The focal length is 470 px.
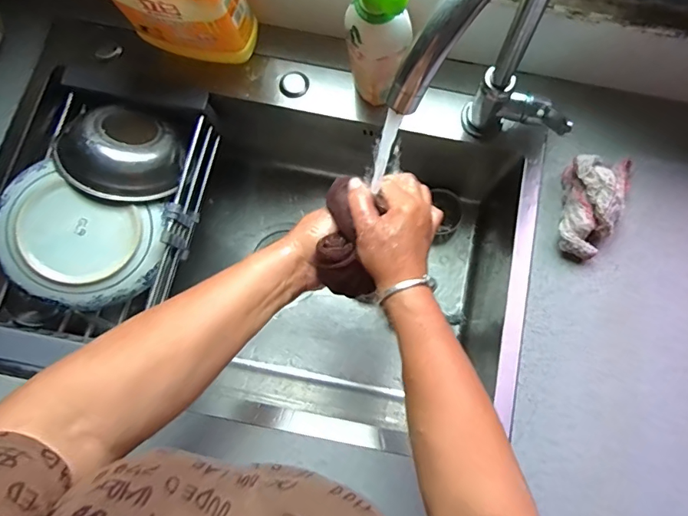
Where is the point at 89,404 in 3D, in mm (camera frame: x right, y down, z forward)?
(-174, 99, 360)

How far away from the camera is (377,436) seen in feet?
1.809

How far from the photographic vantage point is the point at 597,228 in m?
0.521

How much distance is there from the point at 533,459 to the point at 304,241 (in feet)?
1.139

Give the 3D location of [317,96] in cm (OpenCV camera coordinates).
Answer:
(-3.4, -22.1, 62.7)

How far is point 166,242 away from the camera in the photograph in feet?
2.042

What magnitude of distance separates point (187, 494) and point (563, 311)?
43.3cm

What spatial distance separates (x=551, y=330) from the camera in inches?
21.22

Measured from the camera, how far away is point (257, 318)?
44.1 centimetres

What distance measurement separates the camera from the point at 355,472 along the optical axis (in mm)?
528

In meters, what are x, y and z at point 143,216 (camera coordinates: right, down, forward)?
(-0.248, -0.056, 0.621)

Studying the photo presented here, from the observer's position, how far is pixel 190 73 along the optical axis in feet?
2.075

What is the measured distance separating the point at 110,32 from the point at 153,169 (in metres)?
0.205

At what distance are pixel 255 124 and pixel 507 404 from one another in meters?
0.539

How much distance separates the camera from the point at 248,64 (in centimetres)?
62.6

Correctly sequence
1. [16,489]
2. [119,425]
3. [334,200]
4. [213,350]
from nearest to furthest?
[16,489] → [119,425] → [213,350] → [334,200]

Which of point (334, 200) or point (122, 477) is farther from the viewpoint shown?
point (334, 200)

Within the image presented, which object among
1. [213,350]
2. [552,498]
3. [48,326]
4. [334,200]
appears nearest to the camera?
[213,350]

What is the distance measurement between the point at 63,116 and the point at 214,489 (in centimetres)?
55.9

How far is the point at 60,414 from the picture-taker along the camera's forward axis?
349 mm

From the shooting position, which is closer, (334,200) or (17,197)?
(334,200)

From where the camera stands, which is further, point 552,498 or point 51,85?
point 51,85

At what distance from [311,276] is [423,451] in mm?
185
